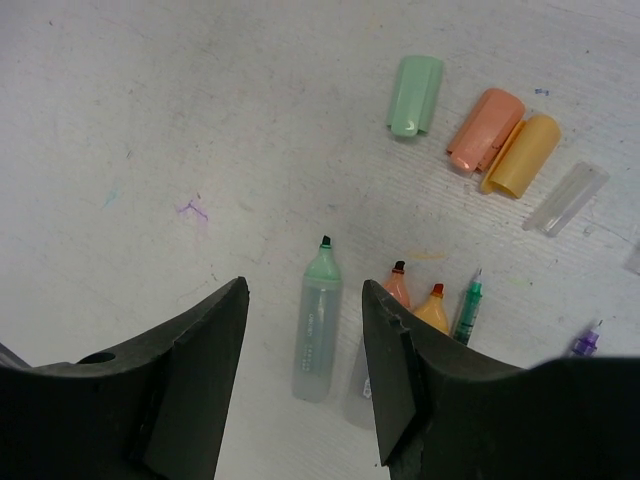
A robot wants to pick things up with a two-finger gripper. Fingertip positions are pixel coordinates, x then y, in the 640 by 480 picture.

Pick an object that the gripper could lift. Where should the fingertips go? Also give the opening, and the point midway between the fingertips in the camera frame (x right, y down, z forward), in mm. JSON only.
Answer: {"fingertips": [[458, 352], [482, 262]], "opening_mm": 53, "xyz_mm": [85, 35, 221]}

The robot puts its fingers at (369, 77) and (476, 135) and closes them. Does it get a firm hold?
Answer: No

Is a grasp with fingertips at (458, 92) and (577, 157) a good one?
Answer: Yes

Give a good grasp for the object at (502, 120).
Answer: [[445, 115], [557, 182]]

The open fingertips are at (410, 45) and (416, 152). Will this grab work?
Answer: Yes

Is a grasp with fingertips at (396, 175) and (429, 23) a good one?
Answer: Yes

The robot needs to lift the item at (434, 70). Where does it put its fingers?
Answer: [[373, 95], [456, 107]]

